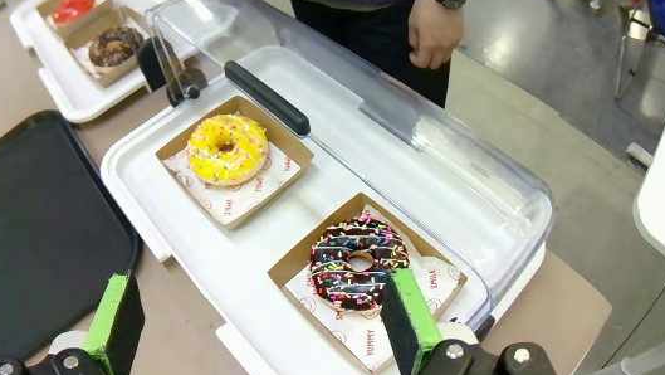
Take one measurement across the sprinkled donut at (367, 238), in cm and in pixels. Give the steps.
Real size: about 9.1 cm
Edges: (329, 302), (383, 223)
Size in the image = sqrt((383 - 329)^2 + (302 - 223)^2) = 96 px
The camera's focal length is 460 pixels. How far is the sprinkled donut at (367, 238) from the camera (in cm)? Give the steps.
Depth = focal length * real size / size in the image = 460 * 9.1 / 96 = 43.6 cm
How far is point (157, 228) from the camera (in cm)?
49.3
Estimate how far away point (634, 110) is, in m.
1.537
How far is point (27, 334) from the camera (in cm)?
42.9
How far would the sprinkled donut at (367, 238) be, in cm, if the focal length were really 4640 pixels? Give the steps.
Depth = focal length * real size / size in the image = 4640 * 9.1 / 96 = 439.8 cm
